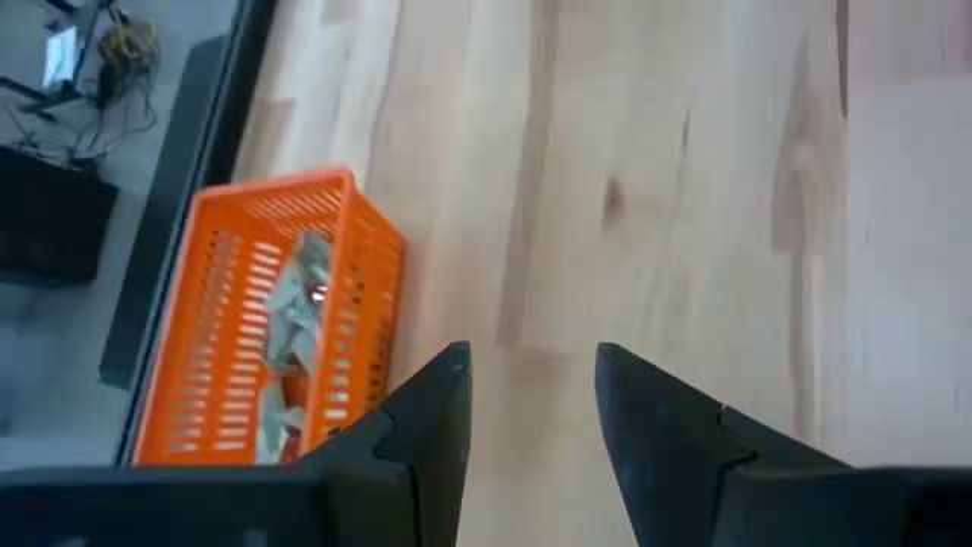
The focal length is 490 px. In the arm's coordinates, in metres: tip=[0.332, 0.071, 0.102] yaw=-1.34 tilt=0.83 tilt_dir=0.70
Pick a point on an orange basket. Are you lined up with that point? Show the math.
Orange basket: at (251, 218)
Where the gripper would land, going straight down: (628, 407)
Offset right in the picture ≈ -0.183 m
Offset up in the picture ≈ 0.107 m
Picture right, in the arm's axes = (cos(yaw), sin(yaw)) = (cos(-1.34), sin(-1.34)) = (0.229, -0.973)
Picture up, in the arm's axes = (-sin(yaw), cos(yaw)) = (0.973, 0.229)
Move = offset right × picture right + offset up × picture up = -0.183 × (0.229, -0.973) + 0.107 × (0.973, 0.229) = (0.062, 0.203) m
Target = tip + move = (0.332, 0.071) + (0.062, 0.203) = (0.394, 0.274) m
Distance to move = √(0.062² + 0.203²) = 0.212 m
Lined up (within 0.02 m)? 0.212 ≥ 0.02, so no
